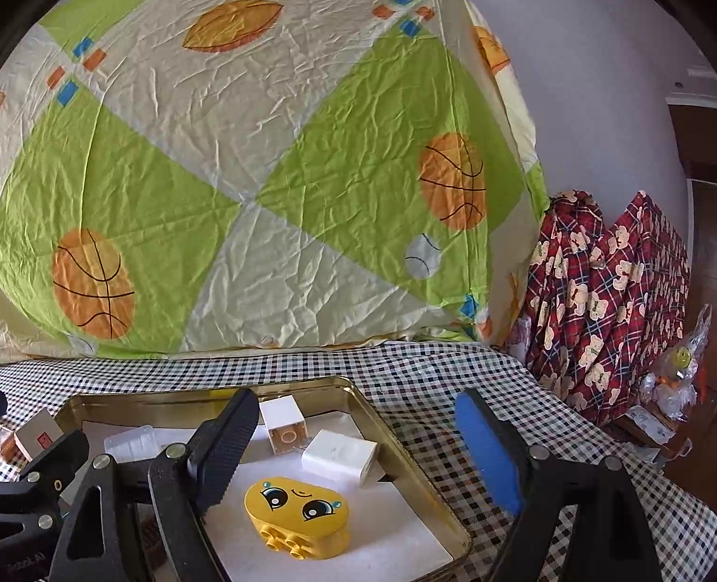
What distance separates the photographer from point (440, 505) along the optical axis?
0.121m

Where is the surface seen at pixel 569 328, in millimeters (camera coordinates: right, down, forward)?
(433, 67, 475)

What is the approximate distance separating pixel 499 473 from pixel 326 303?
33.9 centimetres

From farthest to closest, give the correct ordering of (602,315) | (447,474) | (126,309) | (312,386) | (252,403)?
(602,315) → (126,309) → (312,386) → (447,474) → (252,403)

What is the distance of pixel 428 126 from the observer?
1.279 ft

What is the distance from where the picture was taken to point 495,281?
518 millimetres

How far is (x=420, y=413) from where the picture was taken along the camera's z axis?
283 millimetres

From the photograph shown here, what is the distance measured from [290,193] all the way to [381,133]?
0.513 ft

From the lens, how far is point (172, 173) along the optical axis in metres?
0.286

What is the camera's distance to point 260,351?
385 mm

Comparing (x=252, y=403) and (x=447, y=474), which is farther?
(x=447, y=474)

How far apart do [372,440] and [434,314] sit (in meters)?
0.277

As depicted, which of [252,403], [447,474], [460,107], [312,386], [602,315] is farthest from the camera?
[602,315]

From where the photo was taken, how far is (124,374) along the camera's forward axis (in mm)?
294

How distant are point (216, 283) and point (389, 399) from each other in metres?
0.254

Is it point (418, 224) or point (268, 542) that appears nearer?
point (268, 542)

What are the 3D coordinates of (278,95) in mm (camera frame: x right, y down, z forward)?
(-104, -262, 311)

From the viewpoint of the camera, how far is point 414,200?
0.405 meters

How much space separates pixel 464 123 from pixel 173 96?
0.440m

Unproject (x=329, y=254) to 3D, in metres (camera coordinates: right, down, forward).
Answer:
(-0.038, -0.049, 0.380)

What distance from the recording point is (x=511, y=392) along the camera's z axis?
0.315 m

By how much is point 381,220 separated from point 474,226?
0.165 metres

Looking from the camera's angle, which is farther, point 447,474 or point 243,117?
point 243,117
